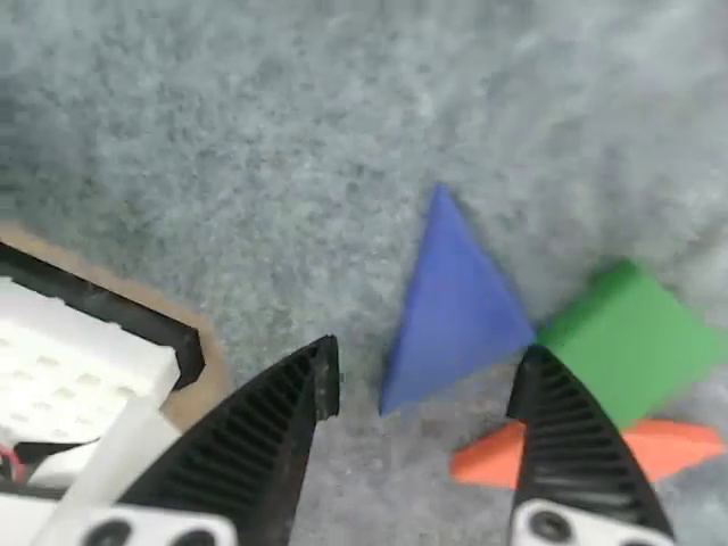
Find the depth of the dark-blue triangle near <455, 308>. Use m.
about 0.131 m
I'd like to know the distance between the dark-blue triangle near <455, 308> and the spot at pixel <240, 312>. Use m.
about 0.056 m
I need to know if the spot at pixel <602, 317> is closer than 0.07 m to the camera. Answer yes or no.
no
